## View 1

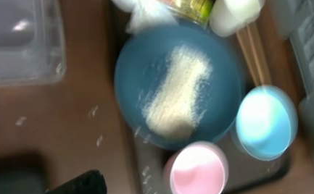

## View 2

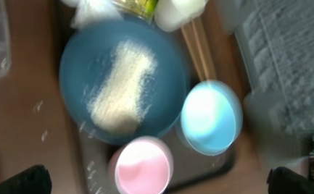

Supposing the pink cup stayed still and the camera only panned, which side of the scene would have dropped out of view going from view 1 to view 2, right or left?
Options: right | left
left
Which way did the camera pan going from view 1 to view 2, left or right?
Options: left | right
right
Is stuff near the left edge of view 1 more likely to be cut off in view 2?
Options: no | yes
yes
